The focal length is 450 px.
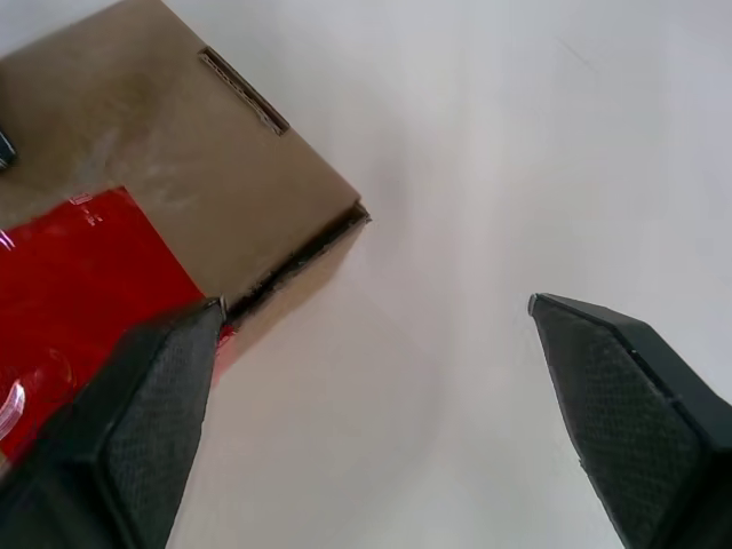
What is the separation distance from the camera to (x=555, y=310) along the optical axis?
0.307 feet

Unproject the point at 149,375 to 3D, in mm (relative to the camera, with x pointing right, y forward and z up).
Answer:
(-30, 65, -15)

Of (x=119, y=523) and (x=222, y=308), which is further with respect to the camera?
(x=222, y=308)

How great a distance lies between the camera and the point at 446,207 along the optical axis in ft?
0.589

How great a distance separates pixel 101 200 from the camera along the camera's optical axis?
0.383 ft

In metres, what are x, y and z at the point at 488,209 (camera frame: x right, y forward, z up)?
(0.052, 0.181, 0.026)

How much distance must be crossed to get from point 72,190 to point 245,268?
0.050 meters

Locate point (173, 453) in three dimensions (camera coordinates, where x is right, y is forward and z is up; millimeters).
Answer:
(-30, 72, -29)

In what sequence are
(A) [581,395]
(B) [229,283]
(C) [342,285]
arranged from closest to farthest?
(A) [581,395], (B) [229,283], (C) [342,285]

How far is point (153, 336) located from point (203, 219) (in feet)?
0.181

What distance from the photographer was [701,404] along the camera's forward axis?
6.0cm

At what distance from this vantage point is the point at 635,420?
67mm

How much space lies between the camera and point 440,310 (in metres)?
0.163

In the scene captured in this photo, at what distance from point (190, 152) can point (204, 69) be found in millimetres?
30

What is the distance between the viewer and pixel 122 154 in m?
0.122

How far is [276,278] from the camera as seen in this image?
11.9cm

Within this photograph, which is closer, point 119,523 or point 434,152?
point 119,523

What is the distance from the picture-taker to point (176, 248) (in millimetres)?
118

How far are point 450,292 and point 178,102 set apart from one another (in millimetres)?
109

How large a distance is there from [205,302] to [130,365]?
0.095ft

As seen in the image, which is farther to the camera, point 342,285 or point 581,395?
point 342,285

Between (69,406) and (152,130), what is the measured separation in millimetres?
89

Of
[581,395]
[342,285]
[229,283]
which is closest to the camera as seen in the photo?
[581,395]
